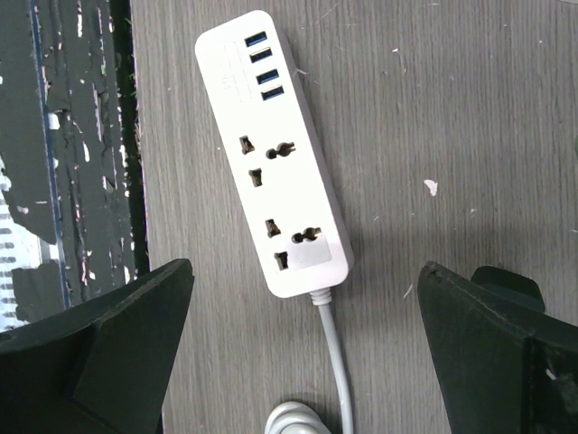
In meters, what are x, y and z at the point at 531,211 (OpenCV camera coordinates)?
(0.138, -0.003, 0.214)

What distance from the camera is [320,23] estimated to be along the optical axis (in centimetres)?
23.6

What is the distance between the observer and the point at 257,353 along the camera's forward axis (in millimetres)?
263

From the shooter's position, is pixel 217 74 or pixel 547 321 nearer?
pixel 547 321

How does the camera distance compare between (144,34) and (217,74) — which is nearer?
(217,74)

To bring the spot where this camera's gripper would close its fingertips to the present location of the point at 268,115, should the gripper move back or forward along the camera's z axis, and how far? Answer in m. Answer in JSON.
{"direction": "forward", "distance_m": 0.068}

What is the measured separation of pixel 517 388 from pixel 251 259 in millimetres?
197

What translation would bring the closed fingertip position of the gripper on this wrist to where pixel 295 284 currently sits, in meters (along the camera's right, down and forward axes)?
(-0.001, 0.018, 0.071)

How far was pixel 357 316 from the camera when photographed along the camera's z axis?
244 mm

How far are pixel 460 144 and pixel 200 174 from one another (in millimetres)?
164

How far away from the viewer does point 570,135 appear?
0.676 feet

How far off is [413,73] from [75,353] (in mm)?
216

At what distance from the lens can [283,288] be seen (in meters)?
0.222

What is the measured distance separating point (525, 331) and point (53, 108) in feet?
1.039

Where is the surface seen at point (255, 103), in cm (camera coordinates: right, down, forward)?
(-1.8, -6.3, 21.9)

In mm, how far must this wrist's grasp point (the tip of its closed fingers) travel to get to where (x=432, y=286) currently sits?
48

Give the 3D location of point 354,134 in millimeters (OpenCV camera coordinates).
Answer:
(40, -50, 236)

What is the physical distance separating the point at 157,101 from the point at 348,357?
0.210 meters

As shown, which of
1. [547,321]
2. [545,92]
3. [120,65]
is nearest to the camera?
[547,321]

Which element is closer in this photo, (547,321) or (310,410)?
(547,321)

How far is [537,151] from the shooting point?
21.1 centimetres

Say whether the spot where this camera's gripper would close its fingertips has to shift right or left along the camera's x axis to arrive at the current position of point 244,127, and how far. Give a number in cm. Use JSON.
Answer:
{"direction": "left", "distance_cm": 3.0}

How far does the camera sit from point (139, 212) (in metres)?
0.279

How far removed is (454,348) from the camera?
108 millimetres

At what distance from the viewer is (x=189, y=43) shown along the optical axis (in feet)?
0.848

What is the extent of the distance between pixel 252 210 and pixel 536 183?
6.36 inches

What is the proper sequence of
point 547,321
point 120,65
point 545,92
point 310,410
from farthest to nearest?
point 120,65, point 310,410, point 545,92, point 547,321
